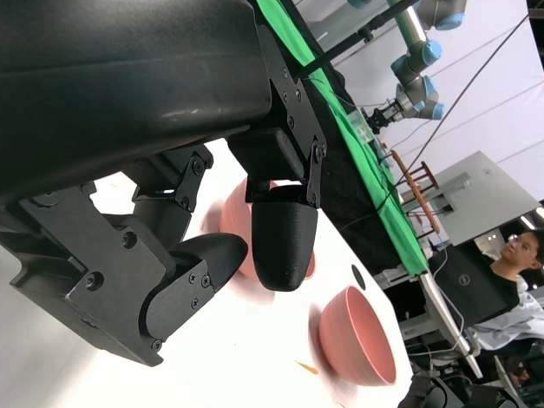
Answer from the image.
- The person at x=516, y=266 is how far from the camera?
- Its depth is about 63 inches.
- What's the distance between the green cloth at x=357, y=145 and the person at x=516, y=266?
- About 43 inches.
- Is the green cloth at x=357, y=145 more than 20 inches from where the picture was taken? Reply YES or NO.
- YES
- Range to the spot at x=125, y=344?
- It's about 3 inches away.
